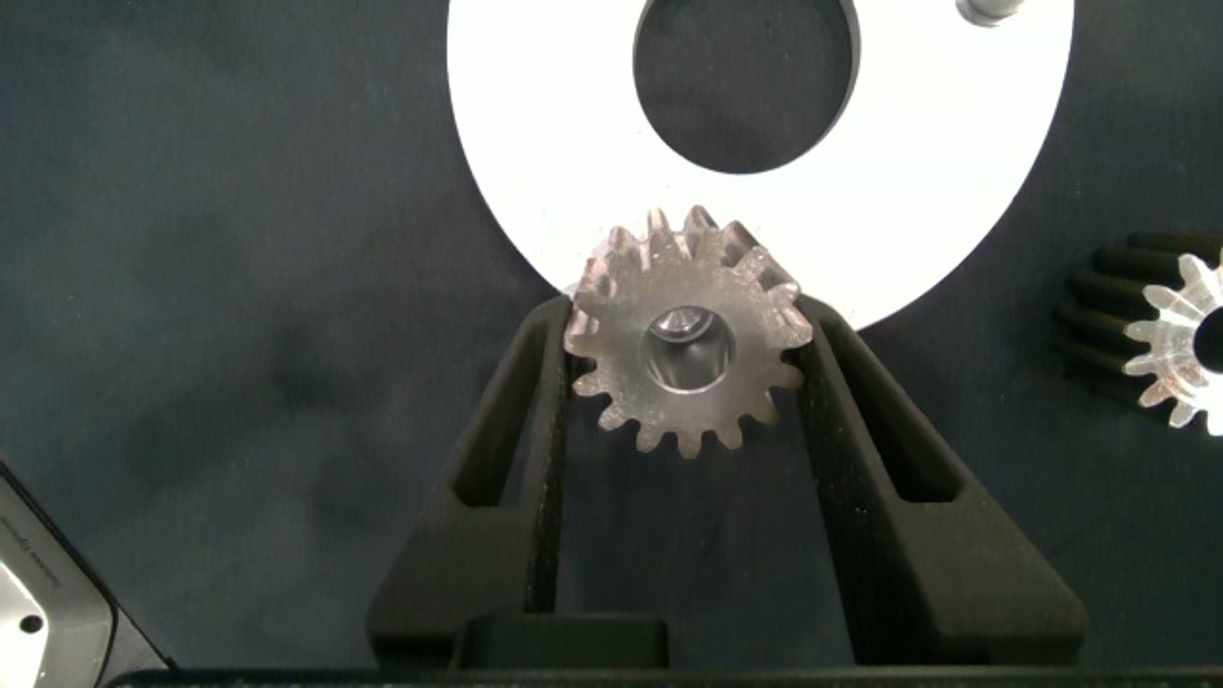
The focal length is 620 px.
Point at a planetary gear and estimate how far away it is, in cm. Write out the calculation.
Location: (631, 390)
Endpoints: (582, 275), (773, 395)
Apparent span = √((773 - 582)² + (395 - 275)²) = 226 px
True span ≈ 3.8 cm
Distance = focal length × true span / apparent span = 620 × 3.8 / 226 = 10.4 cm
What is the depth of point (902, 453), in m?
0.088
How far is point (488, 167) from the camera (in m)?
0.148
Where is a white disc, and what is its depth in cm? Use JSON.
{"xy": [555, 211], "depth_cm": 14.9}
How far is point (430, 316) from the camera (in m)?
0.168
